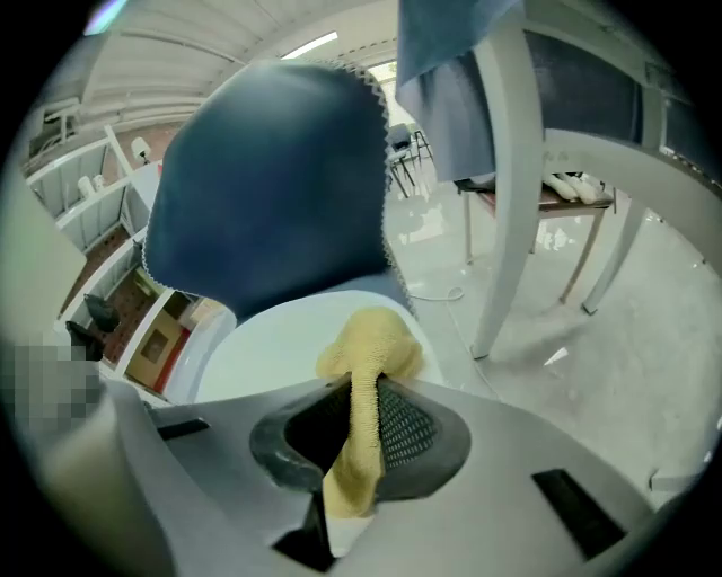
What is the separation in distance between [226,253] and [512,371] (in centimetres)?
76.9

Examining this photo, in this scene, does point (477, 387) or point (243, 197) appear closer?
point (243, 197)

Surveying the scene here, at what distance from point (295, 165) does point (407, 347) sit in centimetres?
22.1

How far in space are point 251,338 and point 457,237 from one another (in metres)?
1.10

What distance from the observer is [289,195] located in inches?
7.32

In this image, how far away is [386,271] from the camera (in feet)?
0.86

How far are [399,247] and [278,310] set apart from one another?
0.97 metres

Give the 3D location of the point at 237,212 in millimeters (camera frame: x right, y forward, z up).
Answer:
(-177, 195, 109)

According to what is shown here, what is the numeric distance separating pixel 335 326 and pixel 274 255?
14.6cm

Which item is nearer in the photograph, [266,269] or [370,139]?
[370,139]

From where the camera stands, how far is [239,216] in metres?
0.20

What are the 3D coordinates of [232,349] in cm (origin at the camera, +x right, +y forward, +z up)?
(-24.4, 26.2, -11.3)

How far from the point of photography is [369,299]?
0.21 m

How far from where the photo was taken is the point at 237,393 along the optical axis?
20.3 centimetres

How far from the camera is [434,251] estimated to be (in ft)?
3.05

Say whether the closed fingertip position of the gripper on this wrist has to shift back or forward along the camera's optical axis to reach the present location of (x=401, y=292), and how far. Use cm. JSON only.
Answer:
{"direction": "forward", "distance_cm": 12.3}

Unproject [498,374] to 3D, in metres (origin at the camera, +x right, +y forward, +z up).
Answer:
(0.414, 0.411, -0.262)

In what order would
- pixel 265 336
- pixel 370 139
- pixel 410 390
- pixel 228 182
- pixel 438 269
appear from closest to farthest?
pixel 410 390, pixel 370 139, pixel 228 182, pixel 265 336, pixel 438 269

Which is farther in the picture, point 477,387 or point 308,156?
point 477,387

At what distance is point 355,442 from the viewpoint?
0.08 metres

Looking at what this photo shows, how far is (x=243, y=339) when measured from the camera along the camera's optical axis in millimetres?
269

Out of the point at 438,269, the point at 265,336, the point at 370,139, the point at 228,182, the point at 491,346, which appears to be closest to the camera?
the point at 370,139

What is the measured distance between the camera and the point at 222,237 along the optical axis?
0.21 m

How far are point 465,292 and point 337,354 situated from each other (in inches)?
27.94

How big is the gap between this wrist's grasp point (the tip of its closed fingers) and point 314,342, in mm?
123

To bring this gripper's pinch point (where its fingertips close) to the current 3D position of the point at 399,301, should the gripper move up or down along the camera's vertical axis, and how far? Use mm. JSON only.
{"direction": "up", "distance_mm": 38}

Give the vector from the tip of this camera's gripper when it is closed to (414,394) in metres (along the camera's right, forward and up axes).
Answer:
(0.031, -0.035, 0.003)
